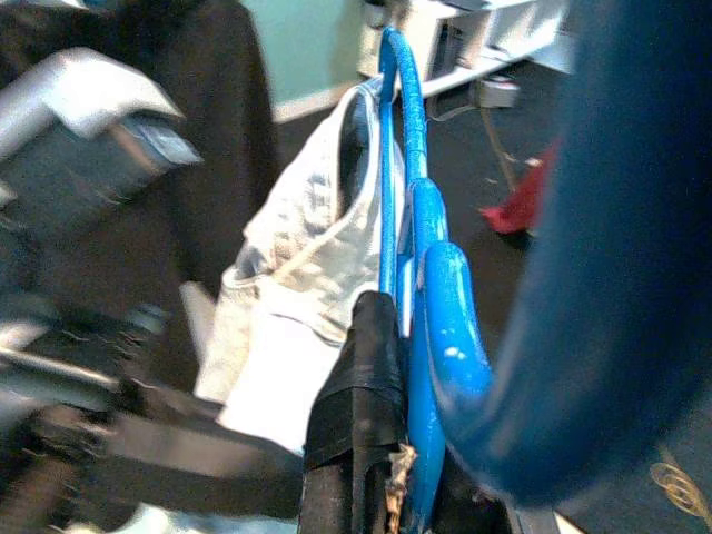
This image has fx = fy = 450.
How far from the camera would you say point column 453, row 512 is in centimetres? approx. 6.3 cm
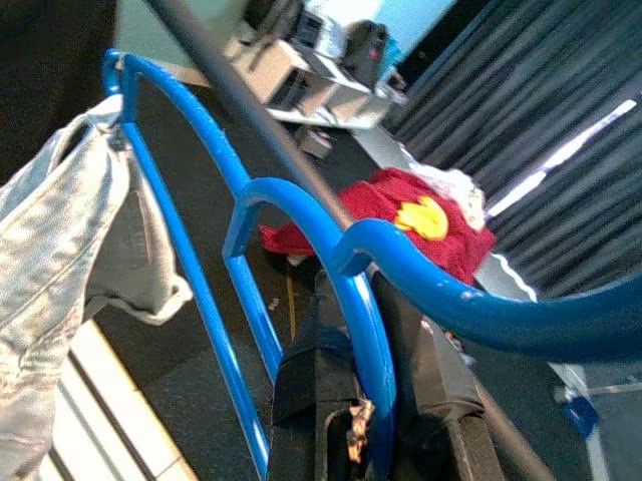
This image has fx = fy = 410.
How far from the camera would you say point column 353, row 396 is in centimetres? approx. 6.4 cm
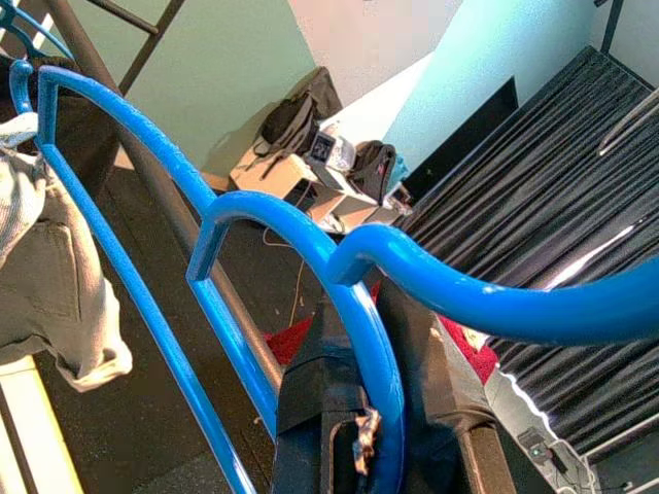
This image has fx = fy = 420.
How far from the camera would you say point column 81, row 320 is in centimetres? approx. 29.1 cm
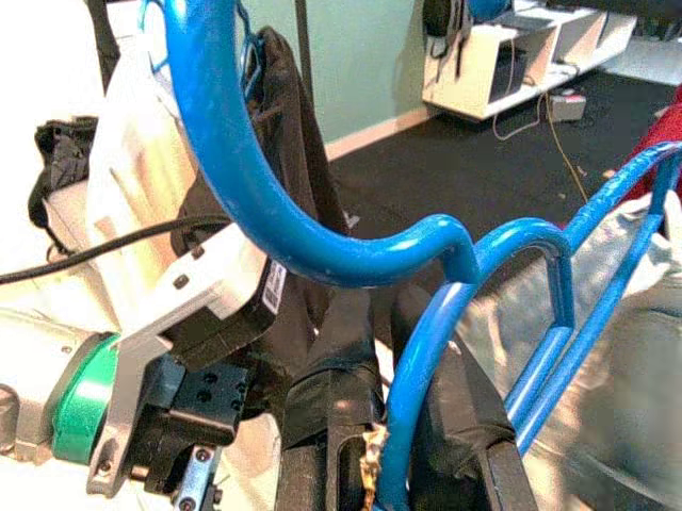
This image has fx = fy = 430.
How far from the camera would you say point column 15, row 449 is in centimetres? approx. 18.5 cm
